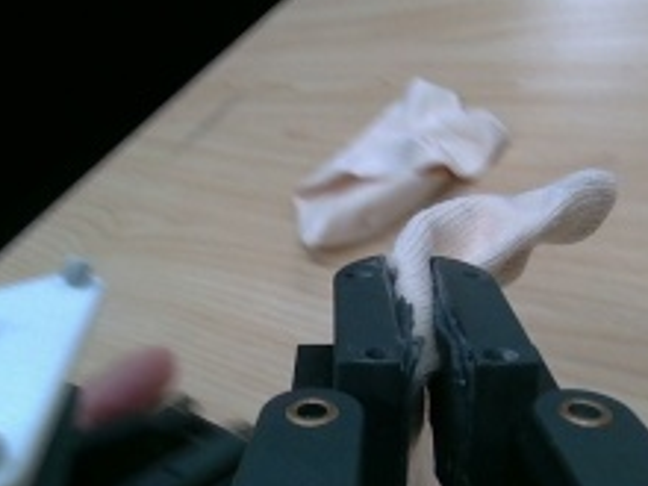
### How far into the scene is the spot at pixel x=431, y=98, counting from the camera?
The spot at pixel x=431, y=98 sits about 36.5 centimeters away.

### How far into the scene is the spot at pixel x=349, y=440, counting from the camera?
The spot at pixel x=349, y=440 sits about 6.7 centimeters away.

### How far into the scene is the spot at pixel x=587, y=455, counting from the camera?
The spot at pixel x=587, y=455 sits about 6.3 centimeters away.

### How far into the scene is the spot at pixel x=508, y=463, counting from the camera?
The spot at pixel x=508, y=463 sits about 7.7 centimeters away.

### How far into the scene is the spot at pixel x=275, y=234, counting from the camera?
The spot at pixel x=275, y=234 sits about 35.5 centimeters away.

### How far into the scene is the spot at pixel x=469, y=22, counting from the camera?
The spot at pixel x=469, y=22 sits about 45.0 centimeters away.

